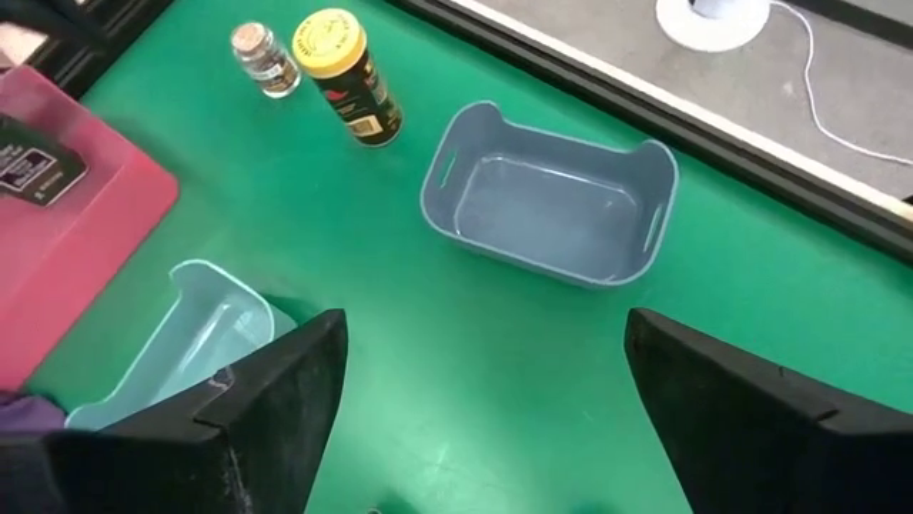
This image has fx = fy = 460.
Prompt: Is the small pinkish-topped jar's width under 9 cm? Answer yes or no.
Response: yes

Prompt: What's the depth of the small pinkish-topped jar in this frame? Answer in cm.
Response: 39.6 cm

